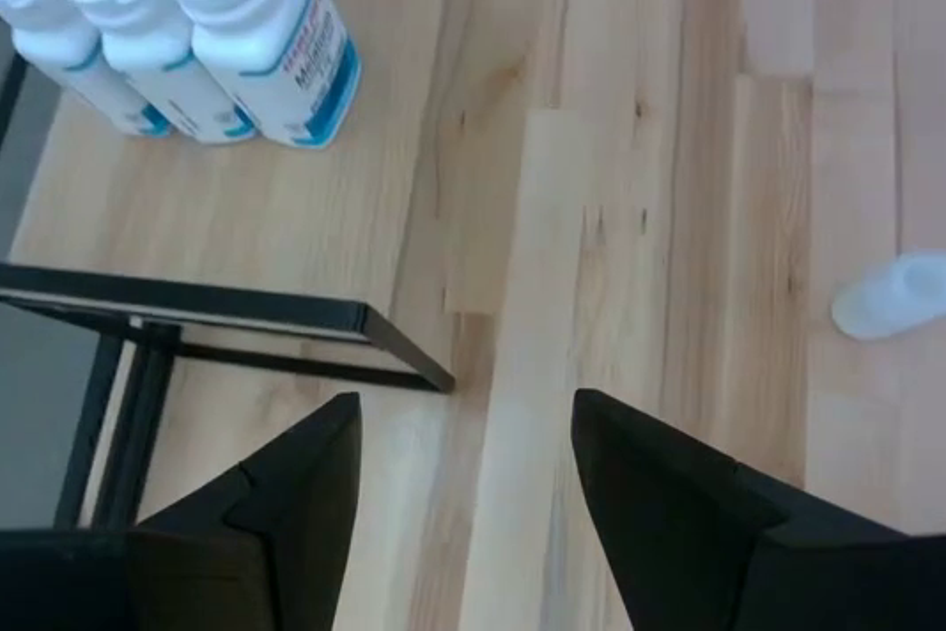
Q: quick check: the white bottle @ (275,48) left or right of the tool tip
Tell me briefly.
A: Left, no doubt.
Q: How far does the hand have to reach forward to get level with the white bottle @ (275,48)? Tell me briefly.
A: Approximately 0.120 meters.
